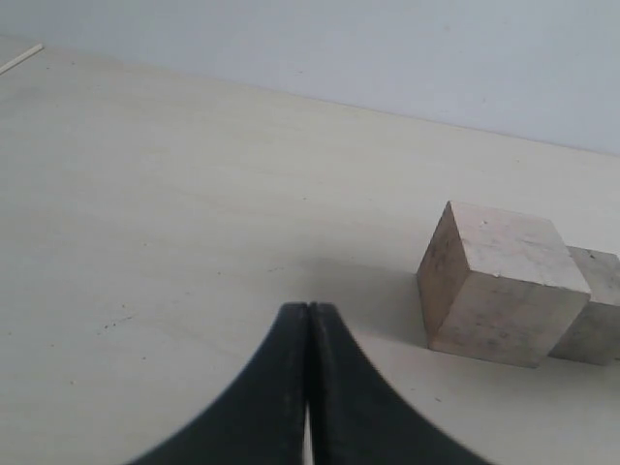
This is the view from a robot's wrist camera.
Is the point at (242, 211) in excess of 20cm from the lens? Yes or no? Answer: yes
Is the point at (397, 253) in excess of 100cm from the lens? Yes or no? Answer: no
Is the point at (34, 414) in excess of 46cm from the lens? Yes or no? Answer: no
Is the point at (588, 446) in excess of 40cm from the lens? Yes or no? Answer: no
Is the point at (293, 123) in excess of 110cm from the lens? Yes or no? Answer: no
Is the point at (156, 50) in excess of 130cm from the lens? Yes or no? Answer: no
